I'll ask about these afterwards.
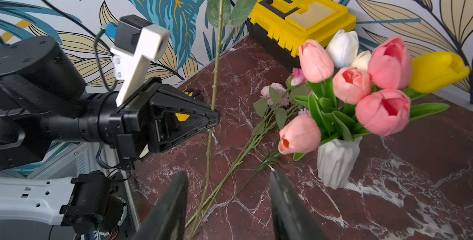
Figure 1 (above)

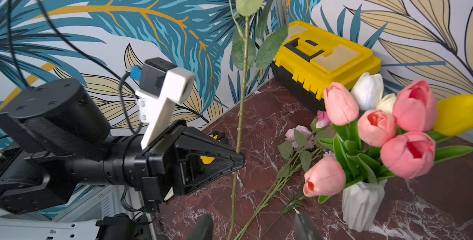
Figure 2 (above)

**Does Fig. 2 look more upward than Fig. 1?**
yes

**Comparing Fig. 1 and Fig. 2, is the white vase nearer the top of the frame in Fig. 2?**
no

